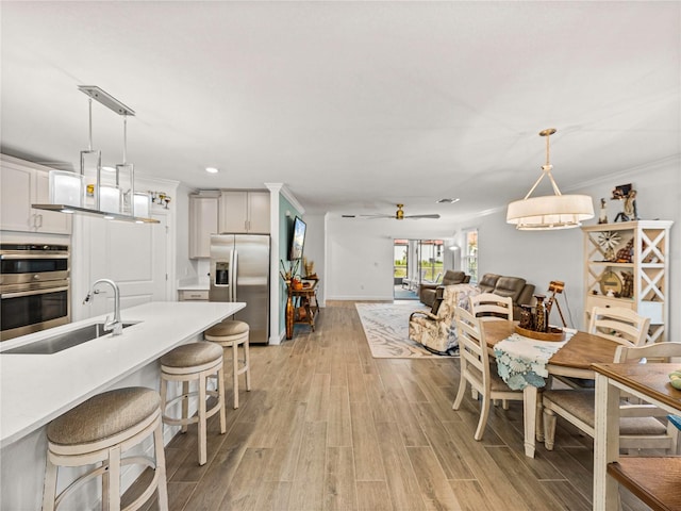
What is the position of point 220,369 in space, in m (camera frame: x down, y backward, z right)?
(0.87, -2.17, -0.91)

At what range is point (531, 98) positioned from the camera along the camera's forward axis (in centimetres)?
186

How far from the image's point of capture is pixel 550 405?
6.71ft

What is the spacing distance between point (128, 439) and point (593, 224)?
18.9 feet

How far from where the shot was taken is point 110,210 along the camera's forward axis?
1940mm

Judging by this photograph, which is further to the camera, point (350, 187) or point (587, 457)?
point (350, 187)

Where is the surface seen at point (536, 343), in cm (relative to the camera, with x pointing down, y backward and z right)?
(70, -227, 156)

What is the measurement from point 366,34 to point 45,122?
105 inches

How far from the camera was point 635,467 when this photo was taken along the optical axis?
43.6 inches

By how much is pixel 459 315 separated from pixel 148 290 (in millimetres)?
4044

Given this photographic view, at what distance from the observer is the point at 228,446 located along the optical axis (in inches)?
83.6

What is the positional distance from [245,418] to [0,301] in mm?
2487

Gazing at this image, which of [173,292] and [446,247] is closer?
[173,292]

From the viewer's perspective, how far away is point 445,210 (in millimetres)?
6691

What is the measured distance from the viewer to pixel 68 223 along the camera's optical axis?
3.31 meters

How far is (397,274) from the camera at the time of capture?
9820 millimetres

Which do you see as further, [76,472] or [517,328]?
[517,328]

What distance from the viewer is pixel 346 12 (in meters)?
1.20

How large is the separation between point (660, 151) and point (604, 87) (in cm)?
197

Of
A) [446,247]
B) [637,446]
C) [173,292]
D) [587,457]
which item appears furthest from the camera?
[446,247]

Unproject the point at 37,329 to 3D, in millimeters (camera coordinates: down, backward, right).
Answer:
(761, -2945, -3114)

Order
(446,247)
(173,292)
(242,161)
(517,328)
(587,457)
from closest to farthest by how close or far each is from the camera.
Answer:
(587,457)
(517,328)
(242,161)
(173,292)
(446,247)

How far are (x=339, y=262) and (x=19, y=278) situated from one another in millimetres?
6692
